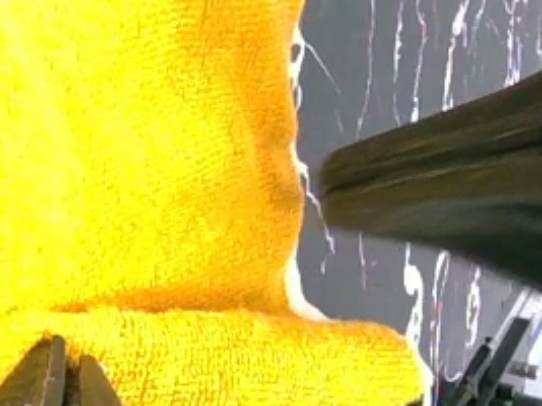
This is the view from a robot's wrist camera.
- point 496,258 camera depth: 0.21 m
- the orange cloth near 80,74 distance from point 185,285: 0.05 m
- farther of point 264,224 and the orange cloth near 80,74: point 264,224
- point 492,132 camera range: 0.19 m
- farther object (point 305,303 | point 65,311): point 305,303
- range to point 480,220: 0.20 m
